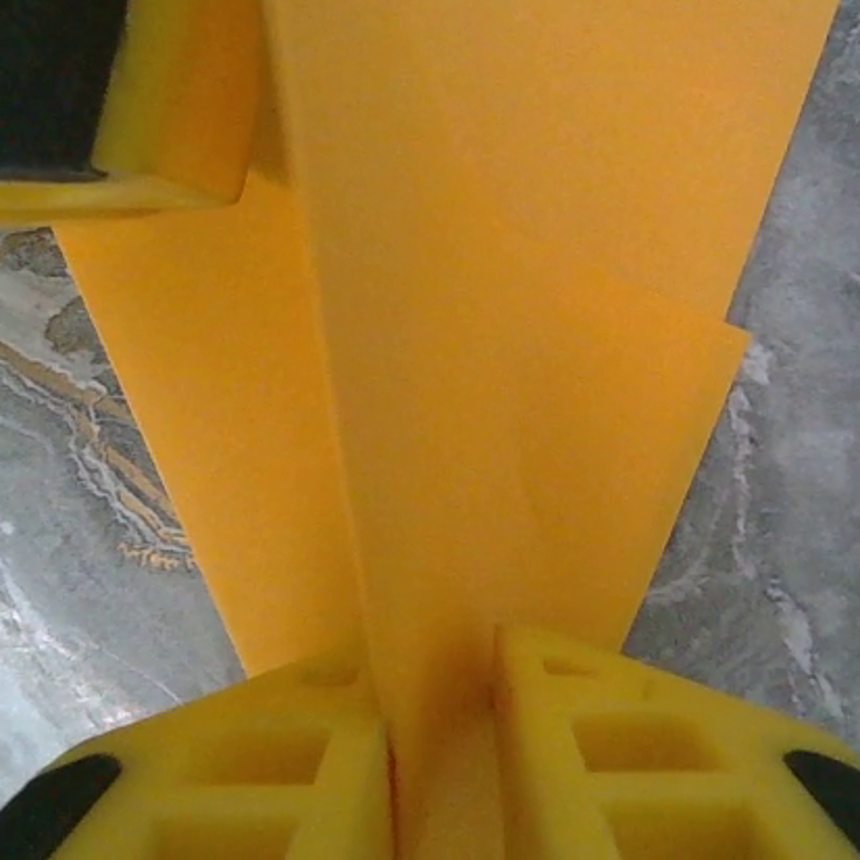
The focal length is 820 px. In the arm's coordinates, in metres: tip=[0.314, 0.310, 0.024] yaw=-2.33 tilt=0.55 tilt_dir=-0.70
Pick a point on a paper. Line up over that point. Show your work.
Paper: pixel (504, 280)
Spot straight below the gripper: (453, 669)
Offset right in the picture ~ 0.007 m
Offset up in the picture ~ 0.045 m
Picture right, in the arm's axes = (cos(yaw), sin(yaw)) = (cos(-2.33), sin(-2.33)) = (-0.688, -0.725)
Picture up, in the arm's axes = (-sin(yaw), cos(yaw)) = (0.725, -0.688)
Move = offset right * picture right + offset up * picture up = 0.007 * (-0.688, -0.725) + 0.045 * (0.725, -0.688) = (0.028, -0.036) m
Target = tip + move = (0.314, 0.310) + (0.028, -0.036) = (0.342, 0.274) m
Distance to move = sqrt(0.028**2 + (-0.036)**2) = 0.046 m
Lined up before the move (within 0.02 m)? 0.046 >= 0.02, so no
